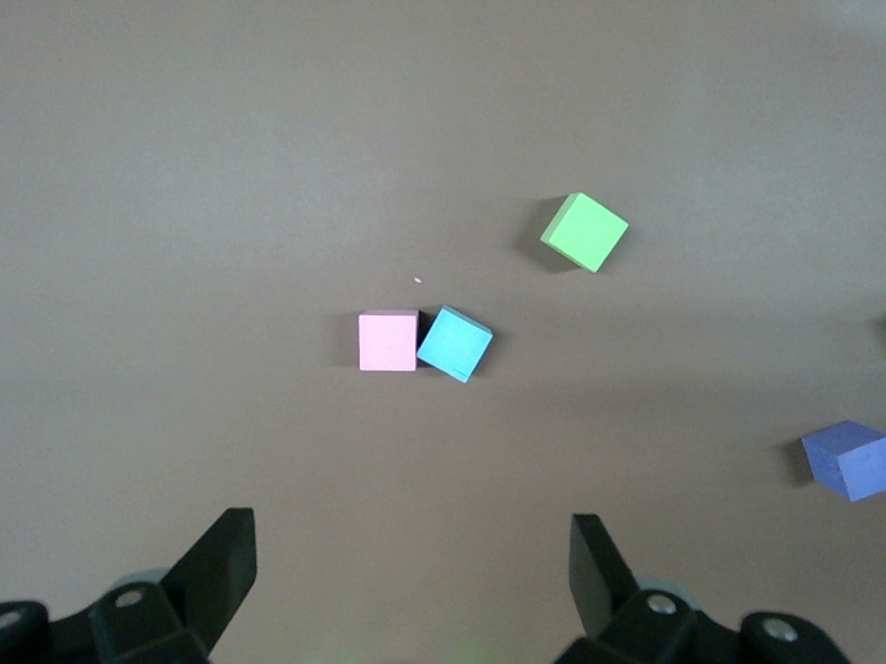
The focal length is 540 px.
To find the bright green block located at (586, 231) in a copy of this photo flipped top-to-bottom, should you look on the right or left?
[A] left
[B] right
[B]

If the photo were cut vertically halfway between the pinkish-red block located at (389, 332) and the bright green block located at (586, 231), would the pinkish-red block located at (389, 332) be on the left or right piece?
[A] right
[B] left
[B]

